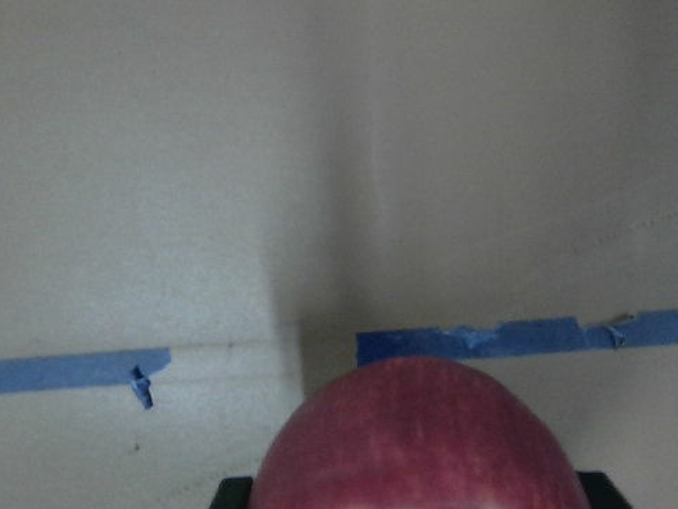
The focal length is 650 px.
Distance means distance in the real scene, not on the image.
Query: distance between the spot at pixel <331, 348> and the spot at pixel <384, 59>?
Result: 3.0 inches
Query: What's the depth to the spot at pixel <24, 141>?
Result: 6.5 inches
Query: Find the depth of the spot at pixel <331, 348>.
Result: 6.8 inches
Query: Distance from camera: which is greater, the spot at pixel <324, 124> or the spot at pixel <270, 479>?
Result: the spot at pixel <324, 124>
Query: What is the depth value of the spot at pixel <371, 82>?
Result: 6.2 inches
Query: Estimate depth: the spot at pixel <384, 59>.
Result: 6.1 inches
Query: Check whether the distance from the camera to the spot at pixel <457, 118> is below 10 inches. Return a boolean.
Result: true
